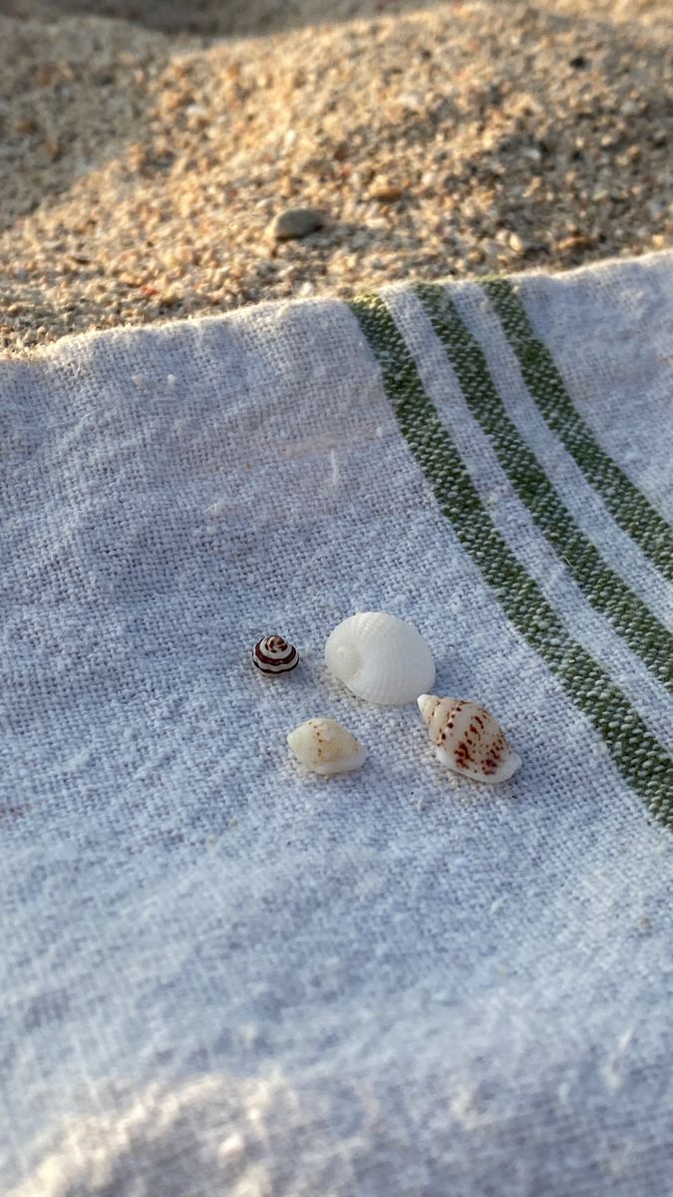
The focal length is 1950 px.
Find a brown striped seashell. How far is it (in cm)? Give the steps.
Position in the image: (469, 738)
Edge pixels: (421, 695), (509, 777)
Size in the image = √((509 - 421)² + (777 - 695)²) = 120 px
Real size ≈ 1.6 cm
Distance from the camera = focal length × real size / size in the image = 1950 × 1.6 / 120 = 26.0 cm
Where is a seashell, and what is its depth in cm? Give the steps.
Position in the image: (380, 658)
Edge pixels: (331, 633), (433, 683)
Size in the image = √((433 - 331)² + (683 - 633)²) = 114 px
Real size ≈ 1.5 cm
Distance from the camera = focal length × real size / size in the image = 1950 × 1.5 / 114 = 25.7 cm
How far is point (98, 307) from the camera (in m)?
0.326
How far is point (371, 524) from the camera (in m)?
0.288
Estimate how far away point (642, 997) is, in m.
0.227
